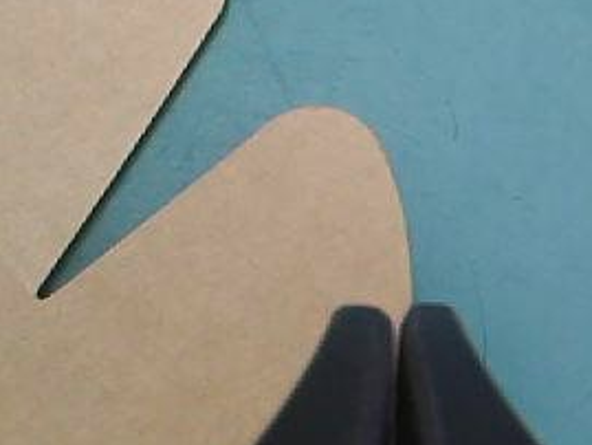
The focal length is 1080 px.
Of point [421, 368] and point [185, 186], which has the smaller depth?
Looks like point [421, 368].

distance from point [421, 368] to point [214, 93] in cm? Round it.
Estimated: 21 cm.

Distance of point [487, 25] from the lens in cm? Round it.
30 cm, roughly.

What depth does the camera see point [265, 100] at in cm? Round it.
31 cm or so.

